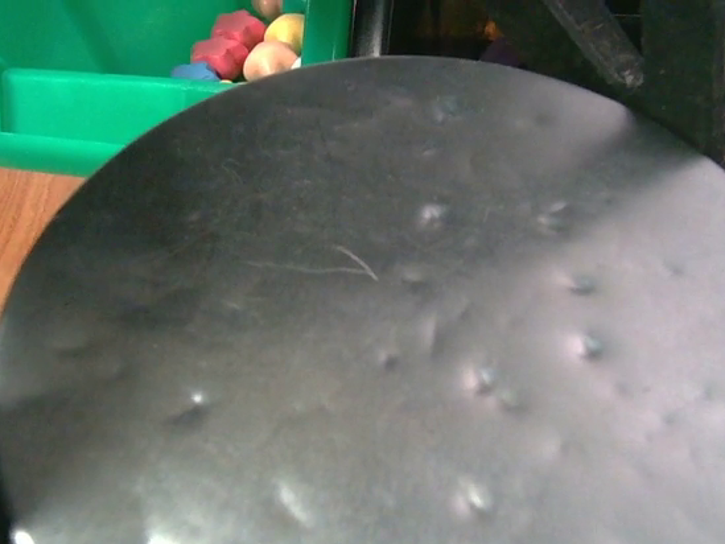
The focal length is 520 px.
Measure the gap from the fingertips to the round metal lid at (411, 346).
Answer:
I estimate 0.058 m.
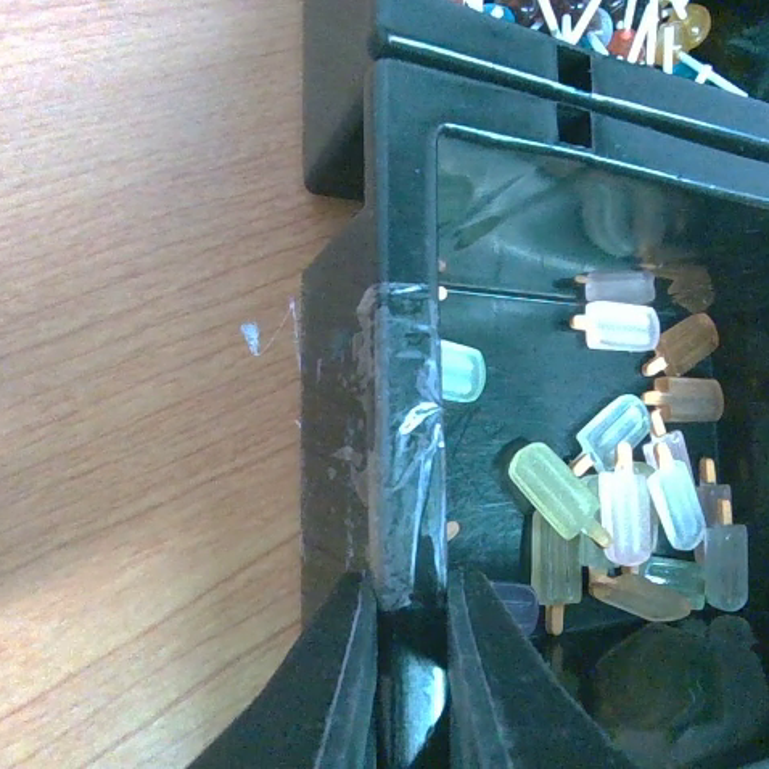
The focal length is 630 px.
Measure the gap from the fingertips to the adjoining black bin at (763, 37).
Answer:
I estimate 0.227 m.
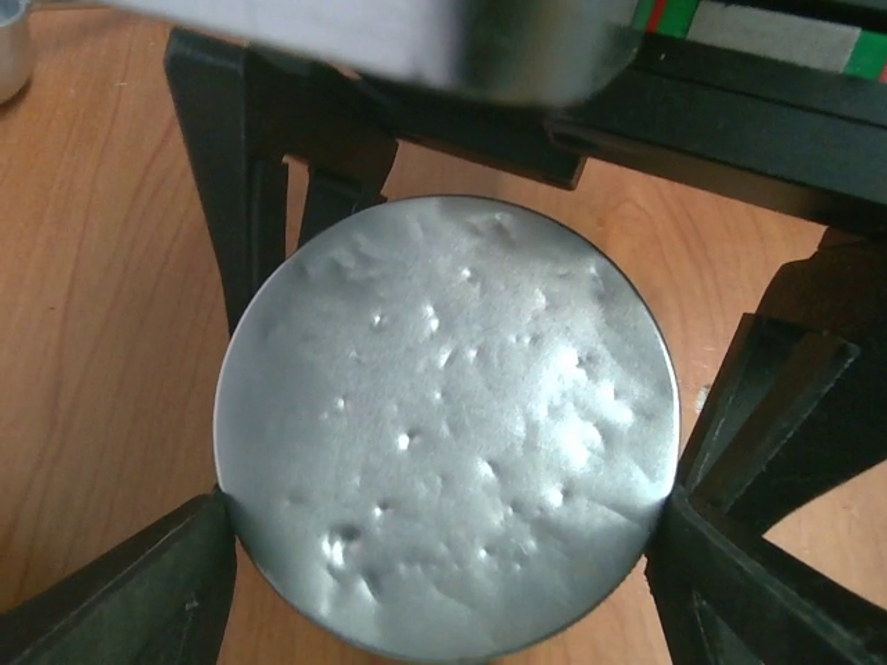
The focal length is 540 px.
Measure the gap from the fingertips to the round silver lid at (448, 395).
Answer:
I estimate 0.024 m.
